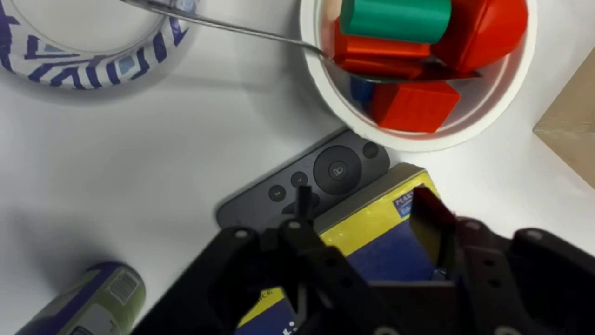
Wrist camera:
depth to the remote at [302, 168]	26.3 cm
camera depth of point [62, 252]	24.9 cm
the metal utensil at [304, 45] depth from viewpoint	19.5 cm
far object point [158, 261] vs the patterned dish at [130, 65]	Point [158, 261]
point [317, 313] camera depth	8.7 cm
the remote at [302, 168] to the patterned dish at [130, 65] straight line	13.4 cm
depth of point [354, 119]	20.9 cm
